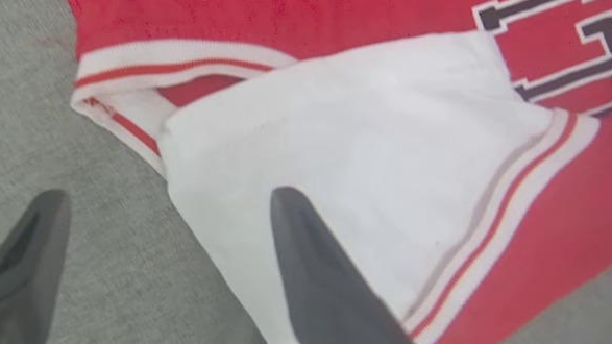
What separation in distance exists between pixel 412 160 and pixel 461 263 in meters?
0.044

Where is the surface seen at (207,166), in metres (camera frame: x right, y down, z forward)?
(-0.034, -0.002, 0.177)

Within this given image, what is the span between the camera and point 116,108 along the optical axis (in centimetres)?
17.8

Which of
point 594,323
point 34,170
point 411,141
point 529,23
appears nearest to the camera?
point 34,170

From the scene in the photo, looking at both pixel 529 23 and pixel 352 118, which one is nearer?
pixel 352 118

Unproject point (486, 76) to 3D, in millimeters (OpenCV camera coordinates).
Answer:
(66, -36, 208)

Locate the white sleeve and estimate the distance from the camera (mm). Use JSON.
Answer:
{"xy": [361, 152], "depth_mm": 194}

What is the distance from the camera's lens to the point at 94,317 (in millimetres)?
178

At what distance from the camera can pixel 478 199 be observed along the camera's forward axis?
0.212m

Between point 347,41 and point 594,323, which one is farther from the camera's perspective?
point 594,323

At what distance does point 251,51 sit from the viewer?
188mm

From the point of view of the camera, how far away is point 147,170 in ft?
0.601

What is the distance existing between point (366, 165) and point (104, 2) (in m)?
0.113

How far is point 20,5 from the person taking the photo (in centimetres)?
17.2

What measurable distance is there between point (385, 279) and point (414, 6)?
4.21 inches

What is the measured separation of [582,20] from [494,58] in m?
0.054

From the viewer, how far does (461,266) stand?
209 mm

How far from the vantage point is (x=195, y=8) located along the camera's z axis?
0.188 metres
